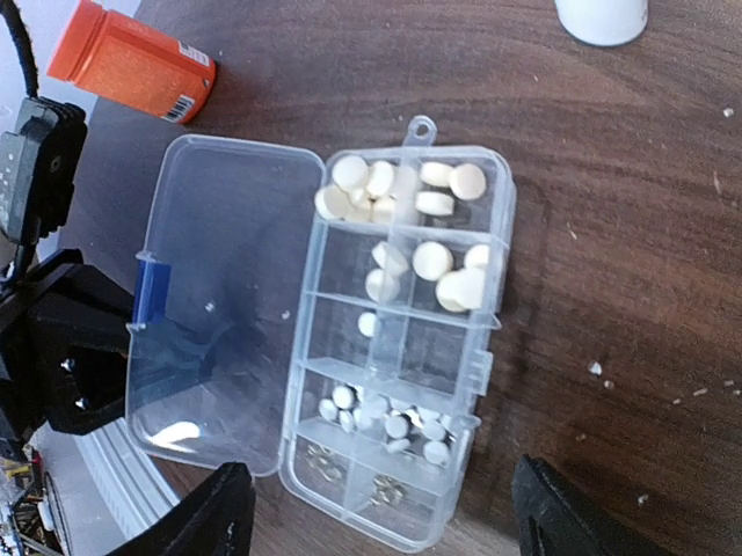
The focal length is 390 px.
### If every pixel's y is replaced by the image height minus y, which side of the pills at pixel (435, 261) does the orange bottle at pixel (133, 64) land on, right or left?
Left.

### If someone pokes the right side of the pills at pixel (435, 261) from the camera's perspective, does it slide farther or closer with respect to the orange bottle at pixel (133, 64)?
Closer.

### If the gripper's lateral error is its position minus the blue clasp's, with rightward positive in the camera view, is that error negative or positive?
Positive.

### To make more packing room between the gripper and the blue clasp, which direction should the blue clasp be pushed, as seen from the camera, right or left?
Left.

